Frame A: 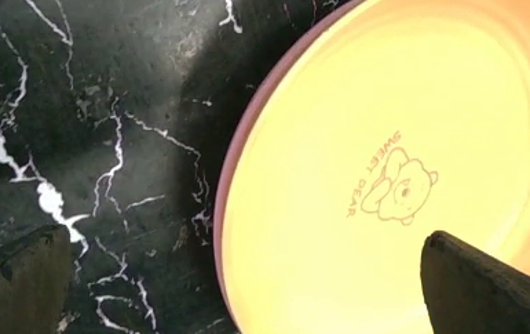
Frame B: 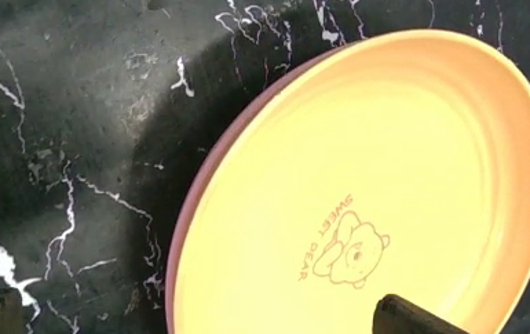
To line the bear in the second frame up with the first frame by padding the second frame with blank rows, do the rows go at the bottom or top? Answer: bottom
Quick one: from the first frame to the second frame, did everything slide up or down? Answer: down
